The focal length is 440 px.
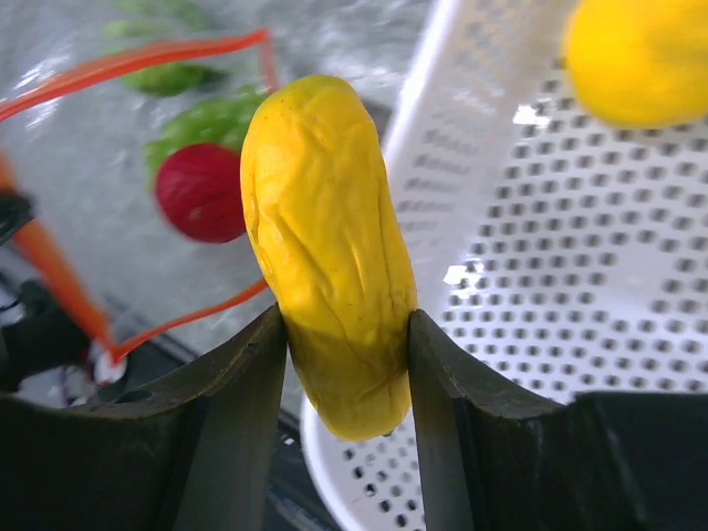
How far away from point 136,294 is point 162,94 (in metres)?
0.210

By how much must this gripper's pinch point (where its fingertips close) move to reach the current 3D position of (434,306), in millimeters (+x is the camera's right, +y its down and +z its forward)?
(51, 9, 129)

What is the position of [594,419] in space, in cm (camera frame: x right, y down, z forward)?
(1.9, 1.3, 3.5)

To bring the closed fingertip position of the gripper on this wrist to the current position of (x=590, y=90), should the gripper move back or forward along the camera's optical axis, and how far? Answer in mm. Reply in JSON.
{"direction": "forward", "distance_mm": 32}

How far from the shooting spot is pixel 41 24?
0.439m

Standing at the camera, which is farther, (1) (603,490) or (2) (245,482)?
(2) (245,482)

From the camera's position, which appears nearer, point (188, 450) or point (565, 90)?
point (188, 450)

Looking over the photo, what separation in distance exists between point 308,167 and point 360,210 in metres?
0.019

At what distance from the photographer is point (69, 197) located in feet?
1.539

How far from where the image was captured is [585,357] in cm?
24.2

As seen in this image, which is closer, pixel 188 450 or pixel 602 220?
pixel 188 450

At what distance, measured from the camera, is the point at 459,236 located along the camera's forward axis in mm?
263

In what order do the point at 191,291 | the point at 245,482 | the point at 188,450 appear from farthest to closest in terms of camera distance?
the point at 191,291 → the point at 245,482 → the point at 188,450

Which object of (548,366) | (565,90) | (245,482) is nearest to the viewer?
(245,482)

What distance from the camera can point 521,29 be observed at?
8.42 inches

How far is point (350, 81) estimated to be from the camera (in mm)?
288

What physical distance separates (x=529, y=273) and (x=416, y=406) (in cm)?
15.5

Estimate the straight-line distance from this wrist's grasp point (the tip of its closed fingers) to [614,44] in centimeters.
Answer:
14.3

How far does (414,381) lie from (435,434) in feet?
0.114

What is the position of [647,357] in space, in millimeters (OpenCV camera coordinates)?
(150, 50, 227)

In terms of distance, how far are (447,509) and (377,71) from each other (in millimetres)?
260

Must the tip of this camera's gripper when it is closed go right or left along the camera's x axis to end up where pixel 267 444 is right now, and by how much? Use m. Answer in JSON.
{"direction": "left", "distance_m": 0.020}

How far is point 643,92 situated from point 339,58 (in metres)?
0.189

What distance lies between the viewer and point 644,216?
0.712 ft

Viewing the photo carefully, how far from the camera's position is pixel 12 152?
1.674ft

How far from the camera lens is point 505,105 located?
0.235 m

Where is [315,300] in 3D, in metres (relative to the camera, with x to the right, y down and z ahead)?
(-0.014, 0.011, 0.126)
